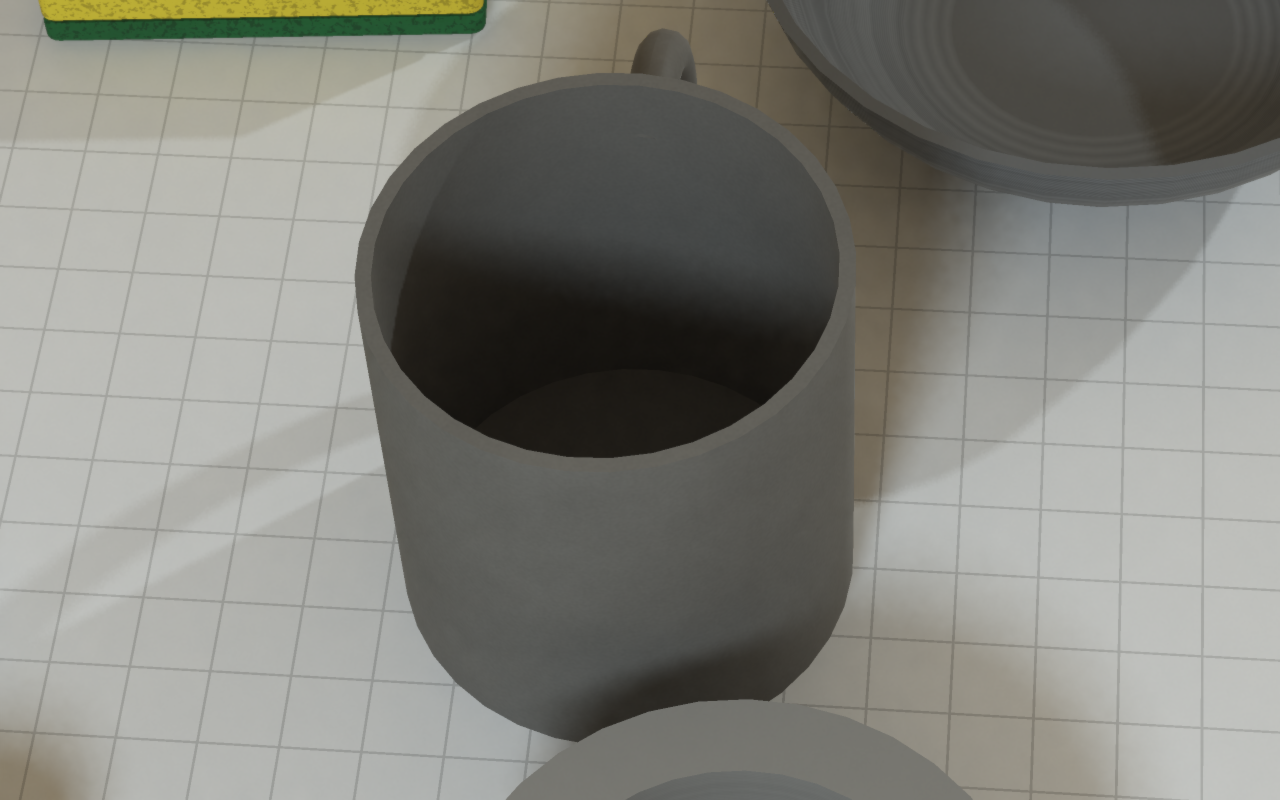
Point (x=378, y=238) — depth in centimetres? Round it. Don't use digits.
Answer:
sixty-eight centimetres
What depth would a depth sensor at the camera report for point (x=347, y=248) in centimetres? Round it. Don't use digits.
Answer:
eighty centimetres
How far off is the mug located at (x=614, y=341) from whoever took this picture in centimetres? Round it. Don't use digits.
Answer:
seventy-six centimetres
In this picture, how far from the camera is point (x=1252, y=323) in centimetres? Round it. Don't use digits.
Answer:
seventy-eight centimetres
Quick one: depth of point (x=286, y=561) in centimetres? Round it. Don't use digits.
Answer:
seventy-five centimetres
